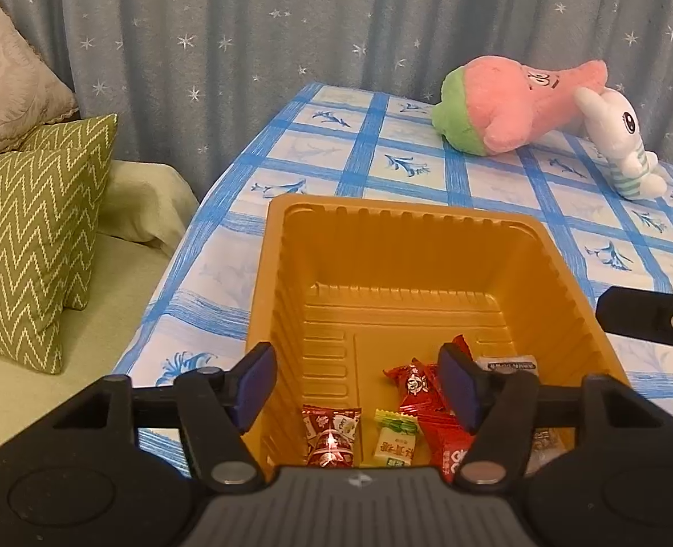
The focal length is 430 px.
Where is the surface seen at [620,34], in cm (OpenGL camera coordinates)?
(51.1, 42.7, -55.1)

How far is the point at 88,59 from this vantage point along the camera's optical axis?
73.9 centimetres

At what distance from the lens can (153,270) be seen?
792mm

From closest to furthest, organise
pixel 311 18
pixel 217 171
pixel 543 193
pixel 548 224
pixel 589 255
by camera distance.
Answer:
pixel 589 255 → pixel 548 224 → pixel 543 193 → pixel 311 18 → pixel 217 171

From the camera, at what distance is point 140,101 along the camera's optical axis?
0.84 m

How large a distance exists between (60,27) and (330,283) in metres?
0.93

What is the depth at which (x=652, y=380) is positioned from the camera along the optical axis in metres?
0.27

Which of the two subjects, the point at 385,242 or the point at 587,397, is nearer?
the point at 587,397

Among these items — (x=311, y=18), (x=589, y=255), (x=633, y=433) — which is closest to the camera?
(x=633, y=433)

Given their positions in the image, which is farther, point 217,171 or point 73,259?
point 217,171

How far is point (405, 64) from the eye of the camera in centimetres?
68.8

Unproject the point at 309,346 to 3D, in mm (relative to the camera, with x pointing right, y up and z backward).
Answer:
(-18, -49, -286)

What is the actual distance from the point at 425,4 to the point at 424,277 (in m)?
0.55

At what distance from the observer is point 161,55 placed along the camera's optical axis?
74.6cm

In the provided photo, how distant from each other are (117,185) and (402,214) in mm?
678

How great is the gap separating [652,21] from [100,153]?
1055 mm

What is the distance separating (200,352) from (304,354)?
69mm

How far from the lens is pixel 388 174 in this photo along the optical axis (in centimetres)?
46.4

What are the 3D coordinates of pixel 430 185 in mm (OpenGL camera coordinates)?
(104, 97, -455)

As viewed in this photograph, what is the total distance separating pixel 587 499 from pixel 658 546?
0.01m

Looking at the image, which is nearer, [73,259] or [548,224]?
[548,224]

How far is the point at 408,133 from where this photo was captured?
55.9 cm

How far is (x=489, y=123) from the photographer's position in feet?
1.51
